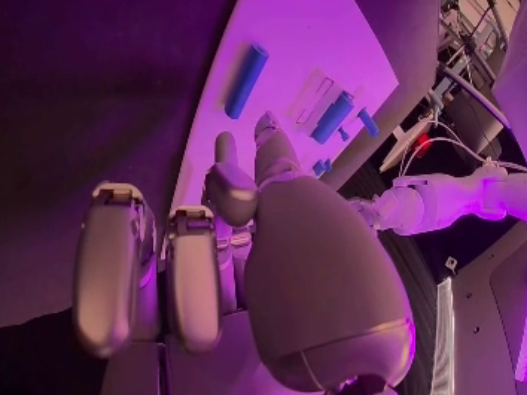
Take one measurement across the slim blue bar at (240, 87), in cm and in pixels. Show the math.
Physical size ≈ 4.8 cm
Edge pixels: (228, 115), (260, 48)
Size in pixels = √((260 − 228)² + (115 − 48)²) = 74 px
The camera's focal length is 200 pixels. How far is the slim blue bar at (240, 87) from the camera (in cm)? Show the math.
Distance = focal length × physical size ÷ size in pixels = 200 × 4.8 ÷ 74 = 13.0 cm
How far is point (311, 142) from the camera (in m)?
0.306
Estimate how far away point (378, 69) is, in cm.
25.5
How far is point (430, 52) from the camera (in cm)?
33.0
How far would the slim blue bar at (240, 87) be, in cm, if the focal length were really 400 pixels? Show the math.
Distance = focal length × physical size ÷ size in pixels = 400 × 4.8 ÷ 74 = 25.9 cm
